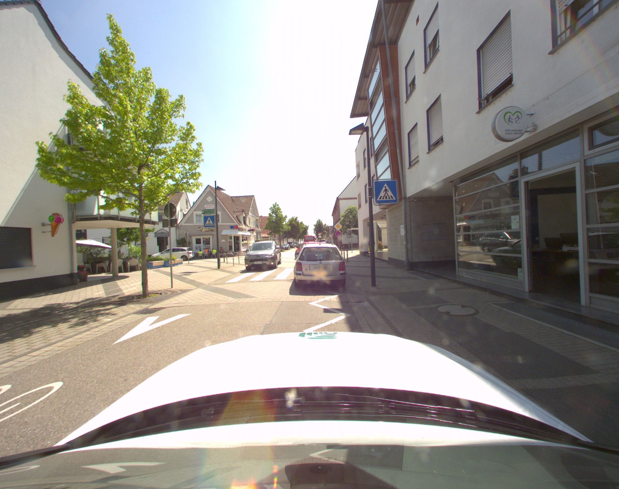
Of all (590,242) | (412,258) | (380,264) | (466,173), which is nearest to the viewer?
(590,242)

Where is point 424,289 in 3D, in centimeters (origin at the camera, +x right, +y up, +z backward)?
(325, -125, -668)

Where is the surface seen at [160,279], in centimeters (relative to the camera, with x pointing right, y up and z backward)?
(-716, -165, -1169)

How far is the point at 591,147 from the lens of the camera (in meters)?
3.71

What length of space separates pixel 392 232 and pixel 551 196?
29.6 m

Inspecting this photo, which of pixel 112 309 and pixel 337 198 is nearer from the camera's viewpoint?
pixel 112 309

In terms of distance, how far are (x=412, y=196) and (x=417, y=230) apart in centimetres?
145

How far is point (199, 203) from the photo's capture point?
1220 inches

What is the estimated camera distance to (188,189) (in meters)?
9.64

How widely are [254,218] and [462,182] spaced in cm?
3544

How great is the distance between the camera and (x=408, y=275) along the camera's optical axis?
29.7 ft

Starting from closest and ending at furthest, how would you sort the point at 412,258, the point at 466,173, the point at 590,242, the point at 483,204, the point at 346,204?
1. the point at 590,242
2. the point at 483,204
3. the point at 466,173
4. the point at 412,258
5. the point at 346,204

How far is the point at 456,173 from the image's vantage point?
6.72 meters

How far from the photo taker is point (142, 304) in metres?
6.72

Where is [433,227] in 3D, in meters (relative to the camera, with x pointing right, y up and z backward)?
(5.46, 0.76, -10.33)

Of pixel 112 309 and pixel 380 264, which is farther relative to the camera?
pixel 380 264

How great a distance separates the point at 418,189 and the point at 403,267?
12.5ft

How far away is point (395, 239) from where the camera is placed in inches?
483

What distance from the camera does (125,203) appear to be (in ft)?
25.5

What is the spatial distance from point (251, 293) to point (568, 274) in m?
10.4

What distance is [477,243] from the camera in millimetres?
7208

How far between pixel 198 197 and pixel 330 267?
28645mm

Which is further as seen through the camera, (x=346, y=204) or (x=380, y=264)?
(x=346, y=204)
